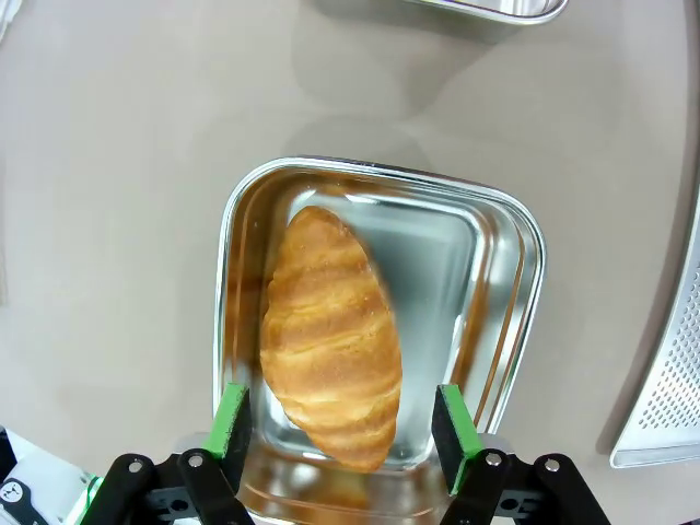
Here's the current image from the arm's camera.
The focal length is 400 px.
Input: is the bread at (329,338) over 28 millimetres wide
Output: yes
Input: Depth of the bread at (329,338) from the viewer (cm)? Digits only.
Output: 17.2
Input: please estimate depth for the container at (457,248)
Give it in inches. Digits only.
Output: 7.7
